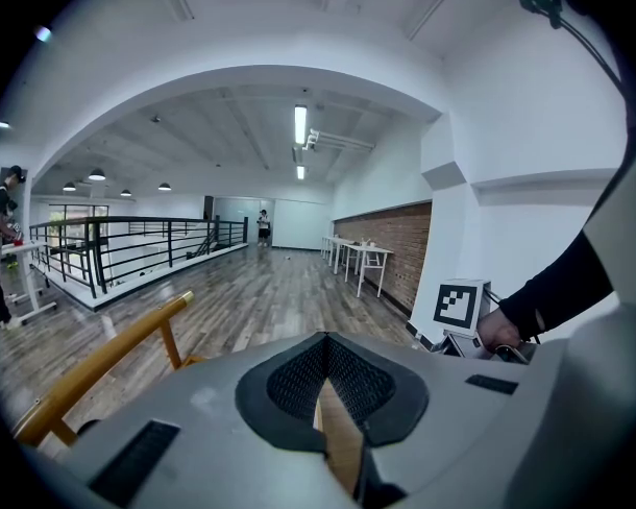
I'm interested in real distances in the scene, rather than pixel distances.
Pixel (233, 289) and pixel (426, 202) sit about 9.2 feet from each other.
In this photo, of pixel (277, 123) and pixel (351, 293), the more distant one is pixel (277, 123).
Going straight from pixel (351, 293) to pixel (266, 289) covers 4.4 feet.
